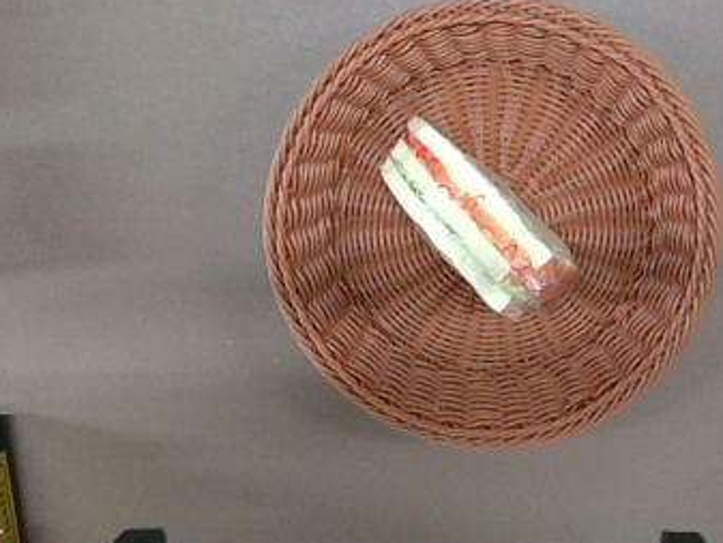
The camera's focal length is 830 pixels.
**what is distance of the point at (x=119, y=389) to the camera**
0.644 metres

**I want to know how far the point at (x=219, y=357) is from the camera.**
0.628 metres

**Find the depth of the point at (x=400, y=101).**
0.559 metres

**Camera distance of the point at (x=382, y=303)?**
0.590 metres

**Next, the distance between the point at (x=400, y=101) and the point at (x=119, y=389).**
0.297 metres

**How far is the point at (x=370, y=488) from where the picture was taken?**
0.633 metres

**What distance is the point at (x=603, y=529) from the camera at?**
0.614 metres

